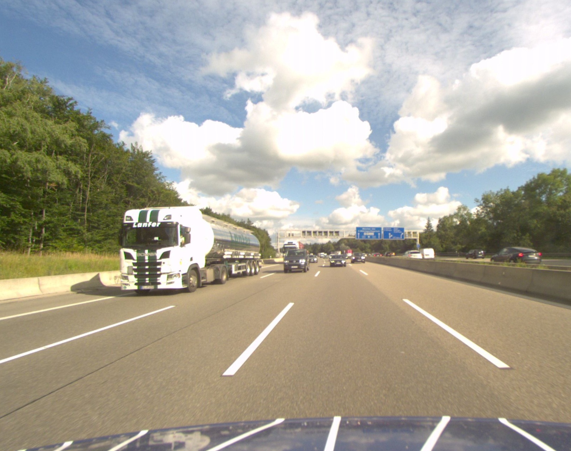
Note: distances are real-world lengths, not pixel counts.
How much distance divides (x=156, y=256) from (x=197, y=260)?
6.17ft

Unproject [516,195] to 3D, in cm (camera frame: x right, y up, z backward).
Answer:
(4256, 568, -5369)

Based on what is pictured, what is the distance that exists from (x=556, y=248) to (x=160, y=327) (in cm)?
5276

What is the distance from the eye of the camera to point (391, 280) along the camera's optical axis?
664 inches

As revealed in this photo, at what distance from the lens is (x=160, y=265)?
13810 millimetres

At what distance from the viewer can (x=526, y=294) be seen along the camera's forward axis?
934 cm

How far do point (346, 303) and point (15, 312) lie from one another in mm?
10802

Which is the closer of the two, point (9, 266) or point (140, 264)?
point (140, 264)

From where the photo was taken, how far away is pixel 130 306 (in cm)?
1181

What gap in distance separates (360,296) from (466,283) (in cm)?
614

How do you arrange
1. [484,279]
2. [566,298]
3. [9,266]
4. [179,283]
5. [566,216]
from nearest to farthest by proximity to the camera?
[566,298] < [484,279] < [179,283] < [9,266] < [566,216]

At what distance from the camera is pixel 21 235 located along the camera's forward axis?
127 feet

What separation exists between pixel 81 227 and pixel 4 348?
42.0 metres

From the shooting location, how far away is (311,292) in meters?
13.5

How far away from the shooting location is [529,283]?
376 inches

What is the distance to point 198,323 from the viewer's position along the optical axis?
8.37 m

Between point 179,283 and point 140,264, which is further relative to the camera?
point 179,283

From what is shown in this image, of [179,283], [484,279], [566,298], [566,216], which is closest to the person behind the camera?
[566,298]

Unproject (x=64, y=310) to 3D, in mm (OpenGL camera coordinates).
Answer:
(-7130, -2901, -11839)

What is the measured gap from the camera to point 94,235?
45.0 meters

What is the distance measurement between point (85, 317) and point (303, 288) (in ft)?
26.4

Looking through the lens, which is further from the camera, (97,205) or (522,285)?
(97,205)

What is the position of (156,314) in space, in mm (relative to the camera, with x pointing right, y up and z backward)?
(-3657, -2661, -9989)
